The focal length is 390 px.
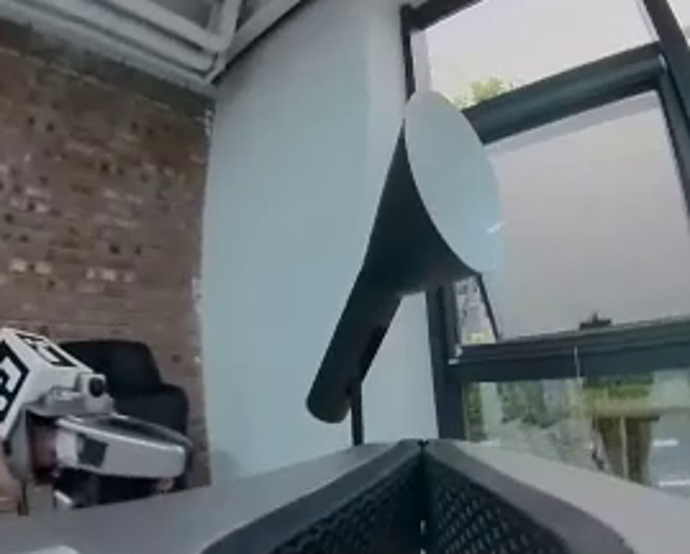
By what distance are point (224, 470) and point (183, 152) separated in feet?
5.15

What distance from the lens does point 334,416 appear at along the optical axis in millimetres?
378

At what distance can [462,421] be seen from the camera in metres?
1.21

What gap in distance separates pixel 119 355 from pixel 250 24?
159.0 cm

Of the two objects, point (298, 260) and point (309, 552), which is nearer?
point (309, 552)

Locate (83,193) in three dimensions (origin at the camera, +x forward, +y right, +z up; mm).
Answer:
(1575, -1154, 341)

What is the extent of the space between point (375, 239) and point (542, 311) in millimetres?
1124

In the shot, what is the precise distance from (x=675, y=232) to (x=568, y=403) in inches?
25.46

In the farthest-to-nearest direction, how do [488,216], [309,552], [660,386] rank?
[660,386], [488,216], [309,552]

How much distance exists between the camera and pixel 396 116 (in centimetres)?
136.4

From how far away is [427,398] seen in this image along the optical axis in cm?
122.5

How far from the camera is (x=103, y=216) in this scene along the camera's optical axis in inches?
64.41

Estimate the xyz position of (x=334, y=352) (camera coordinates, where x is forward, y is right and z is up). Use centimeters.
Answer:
(36.3, -1.0, -7.0)

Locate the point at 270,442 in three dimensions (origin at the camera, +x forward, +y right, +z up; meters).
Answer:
(1.501, -0.305, -0.649)

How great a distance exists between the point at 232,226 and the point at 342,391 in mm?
1557

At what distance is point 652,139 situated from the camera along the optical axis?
93.4 centimetres

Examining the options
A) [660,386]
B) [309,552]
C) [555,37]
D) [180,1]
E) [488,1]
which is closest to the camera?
[309,552]

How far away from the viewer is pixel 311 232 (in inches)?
55.18

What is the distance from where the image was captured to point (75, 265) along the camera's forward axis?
60.32 inches

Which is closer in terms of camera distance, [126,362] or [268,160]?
[126,362]

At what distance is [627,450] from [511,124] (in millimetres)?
1138

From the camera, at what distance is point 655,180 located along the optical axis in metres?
0.94

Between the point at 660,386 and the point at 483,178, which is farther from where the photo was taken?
the point at 660,386
